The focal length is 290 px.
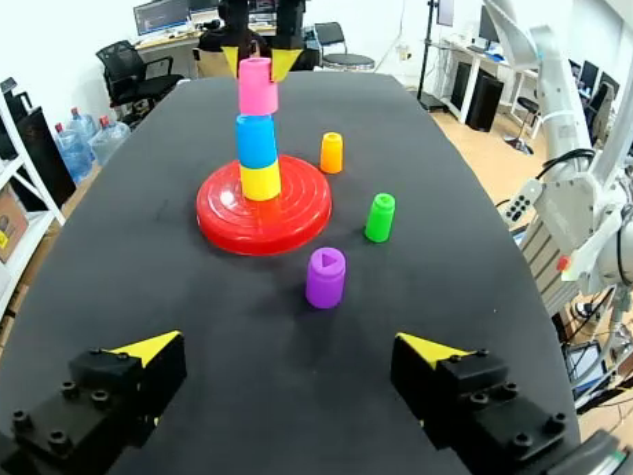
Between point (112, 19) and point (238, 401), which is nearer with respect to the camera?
point (238, 401)

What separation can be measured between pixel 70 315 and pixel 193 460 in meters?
0.215

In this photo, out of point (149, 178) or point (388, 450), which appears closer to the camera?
point (388, 450)

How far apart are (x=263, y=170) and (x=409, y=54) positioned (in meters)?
3.350

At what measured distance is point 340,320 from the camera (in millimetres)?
265

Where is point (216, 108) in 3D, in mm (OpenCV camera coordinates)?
(-227, -303, 599)

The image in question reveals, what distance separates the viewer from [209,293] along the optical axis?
0.276 meters

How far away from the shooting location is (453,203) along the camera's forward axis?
0.391 metres

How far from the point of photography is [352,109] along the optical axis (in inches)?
23.21

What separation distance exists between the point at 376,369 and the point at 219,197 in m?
0.264

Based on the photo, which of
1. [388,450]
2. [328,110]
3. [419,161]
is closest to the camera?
[388,450]

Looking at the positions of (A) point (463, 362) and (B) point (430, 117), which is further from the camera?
(B) point (430, 117)

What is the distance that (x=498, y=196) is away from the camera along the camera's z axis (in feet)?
5.631

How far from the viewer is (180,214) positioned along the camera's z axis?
1.165 ft

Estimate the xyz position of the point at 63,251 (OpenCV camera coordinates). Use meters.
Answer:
(-0.352, 0.022, 0.293)

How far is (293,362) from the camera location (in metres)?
0.234

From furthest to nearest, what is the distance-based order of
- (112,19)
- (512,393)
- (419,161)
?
1. (112,19)
2. (419,161)
3. (512,393)

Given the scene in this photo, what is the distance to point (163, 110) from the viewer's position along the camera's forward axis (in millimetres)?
609

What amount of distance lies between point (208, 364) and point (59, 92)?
2706 millimetres

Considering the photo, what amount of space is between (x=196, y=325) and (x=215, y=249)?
0.317 feet

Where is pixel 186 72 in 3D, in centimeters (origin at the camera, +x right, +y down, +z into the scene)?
(-134.7, -177.2, 250.1)

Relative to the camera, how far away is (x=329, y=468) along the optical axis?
17.1 centimetres

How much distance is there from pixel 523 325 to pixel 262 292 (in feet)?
0.966
